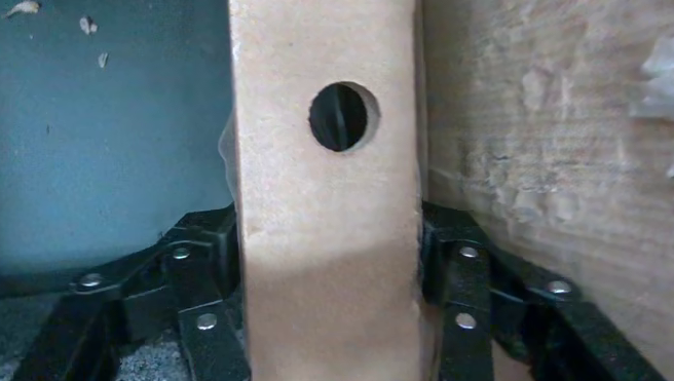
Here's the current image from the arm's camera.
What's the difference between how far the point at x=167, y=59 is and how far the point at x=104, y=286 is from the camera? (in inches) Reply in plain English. Close to 5.4 inches.
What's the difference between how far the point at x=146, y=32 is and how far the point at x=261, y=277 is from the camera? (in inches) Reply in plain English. Close to 4.2 inches.
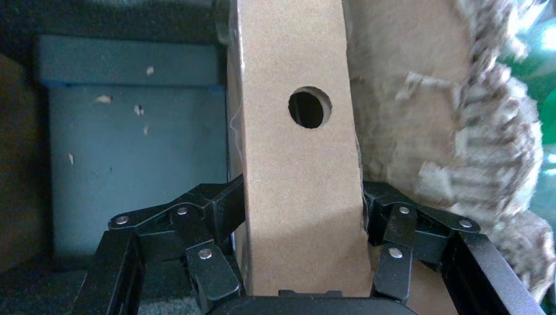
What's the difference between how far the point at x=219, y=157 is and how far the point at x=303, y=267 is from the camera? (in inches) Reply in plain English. Close to 6.5 inches.
